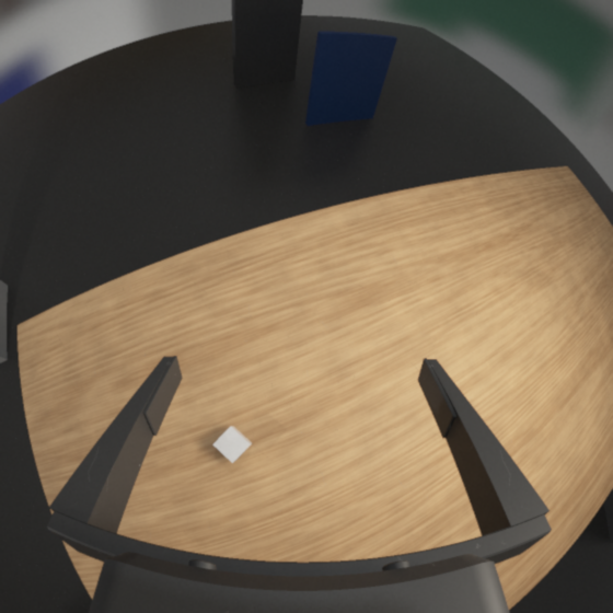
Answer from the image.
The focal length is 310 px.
1. What is the distance between the camera and the block at pixel <232, 443>?
1.0 ft
2. Along the viewing direction, how far away is the spot at <186, 359>?
1.2 ft
3. Which is farther away in this picture, the spot at <119, 155> or the spot at <206, 451>?
The spot at <119, 155>
4. Find the real distance, not the image one, between the spot at <30, 205> and the spot at <186, 359>.
6.3 ft
5. How far from the camera would you say the spot at <298, 137> is?
5.3 ft
6. The spot at <205, 129> — depth?
5.2 ft
7. How far is the spot at <30, 205> from where the picture was taken?
4.1 ft
8. Can you estimate how far the block at pixel <232, 443> is from the spot at <119, 155>?
6.1 ft
